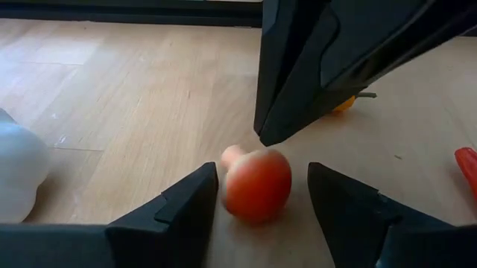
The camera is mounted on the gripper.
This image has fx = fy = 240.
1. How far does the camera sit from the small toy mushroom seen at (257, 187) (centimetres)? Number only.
8.3
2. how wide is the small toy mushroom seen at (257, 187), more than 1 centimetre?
yep
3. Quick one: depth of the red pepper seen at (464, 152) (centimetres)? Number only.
10.8
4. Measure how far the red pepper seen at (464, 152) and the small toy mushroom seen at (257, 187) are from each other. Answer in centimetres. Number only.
9.9
